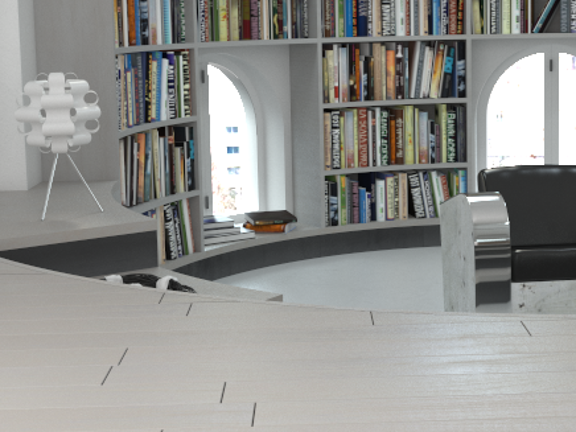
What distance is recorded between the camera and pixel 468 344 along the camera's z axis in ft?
8.36

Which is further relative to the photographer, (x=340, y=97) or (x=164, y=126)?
(x=340, y=97)

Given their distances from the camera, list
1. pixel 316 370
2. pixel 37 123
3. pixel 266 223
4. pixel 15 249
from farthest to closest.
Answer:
pixel 266 223
pixel 37 123
pixel 15 249
pixel 316 370

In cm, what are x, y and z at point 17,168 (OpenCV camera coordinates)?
(-114, -20, 504)

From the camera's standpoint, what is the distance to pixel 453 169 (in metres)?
7.30

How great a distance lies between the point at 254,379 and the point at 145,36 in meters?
3.68

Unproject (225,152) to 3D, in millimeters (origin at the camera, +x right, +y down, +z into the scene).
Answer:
(-1478, -1508, 27811)

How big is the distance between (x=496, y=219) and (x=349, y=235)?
90.3 inches

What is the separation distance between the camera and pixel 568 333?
2.60 m

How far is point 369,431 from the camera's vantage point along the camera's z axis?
2.04m

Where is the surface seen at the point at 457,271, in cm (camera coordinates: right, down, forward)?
(74, 24, 505)

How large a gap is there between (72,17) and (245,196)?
23.1m

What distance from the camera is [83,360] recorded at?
2.53m

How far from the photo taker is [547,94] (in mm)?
7329

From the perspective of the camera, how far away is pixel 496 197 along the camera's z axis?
4806 mm

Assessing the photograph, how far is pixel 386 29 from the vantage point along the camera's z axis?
6.91 metres

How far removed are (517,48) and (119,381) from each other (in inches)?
210

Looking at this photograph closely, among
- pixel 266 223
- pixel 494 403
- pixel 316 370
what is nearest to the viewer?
pixel 494 403

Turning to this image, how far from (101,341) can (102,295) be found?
45cm

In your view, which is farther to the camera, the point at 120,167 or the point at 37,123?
the point at 120,167

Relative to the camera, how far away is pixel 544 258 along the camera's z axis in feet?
15.6

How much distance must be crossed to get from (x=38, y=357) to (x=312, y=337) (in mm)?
593

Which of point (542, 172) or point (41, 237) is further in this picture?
point (542, 172)
